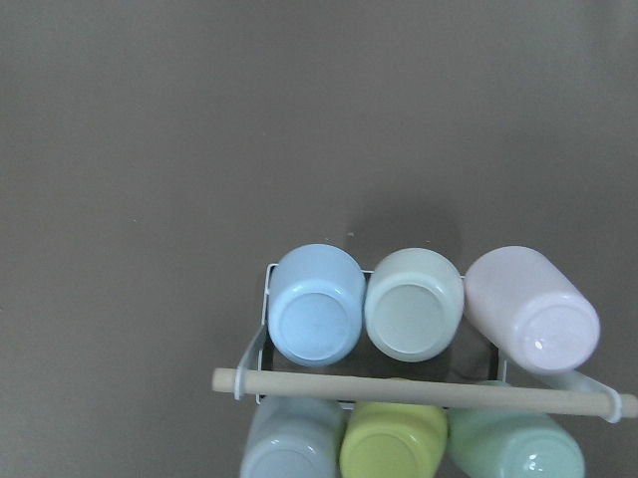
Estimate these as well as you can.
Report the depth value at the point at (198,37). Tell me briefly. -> Estimated at 0.449 m.
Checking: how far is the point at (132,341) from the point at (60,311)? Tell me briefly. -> Best guess: 0.073 m.
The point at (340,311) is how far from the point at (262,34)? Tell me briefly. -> Roughly 0.305 m in a straight line.
